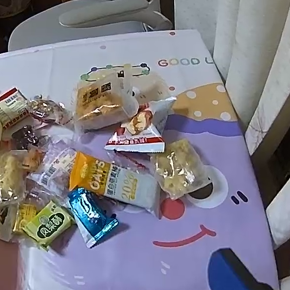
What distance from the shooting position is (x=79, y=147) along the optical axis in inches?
18.36

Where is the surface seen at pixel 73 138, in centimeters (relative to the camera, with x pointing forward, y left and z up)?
(47.6, 11.5, 1.1)

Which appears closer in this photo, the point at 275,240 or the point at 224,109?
the point at 275,240

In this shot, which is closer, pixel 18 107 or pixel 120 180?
pixel 120 180

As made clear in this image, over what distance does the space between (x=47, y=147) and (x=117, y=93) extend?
0.463 ft

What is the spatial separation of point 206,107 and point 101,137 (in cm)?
18.4

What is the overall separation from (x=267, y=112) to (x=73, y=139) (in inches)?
11.73

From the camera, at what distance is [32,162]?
0.402 meters

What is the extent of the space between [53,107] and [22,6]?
140.9 cm

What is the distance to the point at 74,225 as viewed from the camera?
0.394 meters

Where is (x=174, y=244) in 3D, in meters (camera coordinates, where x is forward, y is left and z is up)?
(0.379, -0.041, -0.128)

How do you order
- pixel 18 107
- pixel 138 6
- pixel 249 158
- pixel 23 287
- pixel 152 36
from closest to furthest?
pixel 23 287 → pixel 249 158 → pixel 18 107 → pixel 152 36 → pixel 138 6

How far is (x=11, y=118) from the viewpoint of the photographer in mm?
485

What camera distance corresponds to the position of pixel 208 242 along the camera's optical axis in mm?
379

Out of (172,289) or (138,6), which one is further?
(138,6)

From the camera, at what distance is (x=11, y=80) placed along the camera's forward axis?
0.567 m

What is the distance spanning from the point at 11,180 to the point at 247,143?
0.365 m

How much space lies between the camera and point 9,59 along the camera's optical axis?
608 millimetres

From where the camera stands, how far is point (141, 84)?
0.544 meters

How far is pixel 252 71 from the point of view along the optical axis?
0.439 meters

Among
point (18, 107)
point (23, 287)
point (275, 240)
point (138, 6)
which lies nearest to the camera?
point (23, 287)

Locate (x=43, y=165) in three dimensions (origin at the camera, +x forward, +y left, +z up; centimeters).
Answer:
(41.2, 14.3, -2.8)

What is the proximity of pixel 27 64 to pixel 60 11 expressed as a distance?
0.594 m
